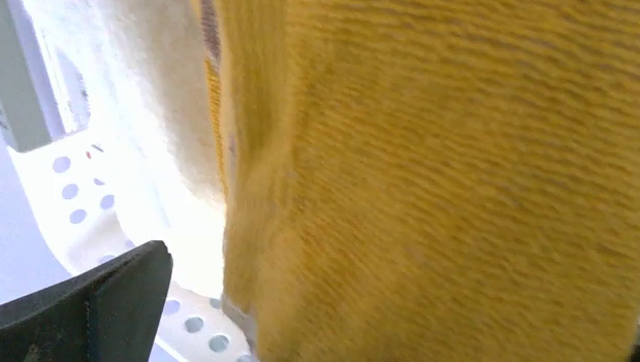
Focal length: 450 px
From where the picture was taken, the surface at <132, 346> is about 118 millimetres away.
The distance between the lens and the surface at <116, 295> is 110 millimetres.
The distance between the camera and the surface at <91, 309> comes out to 97 millimetres.
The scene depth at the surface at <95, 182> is 206 millimetres.
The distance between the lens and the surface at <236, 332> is 189 millimetres.
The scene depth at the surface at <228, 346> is 185 millimetres.
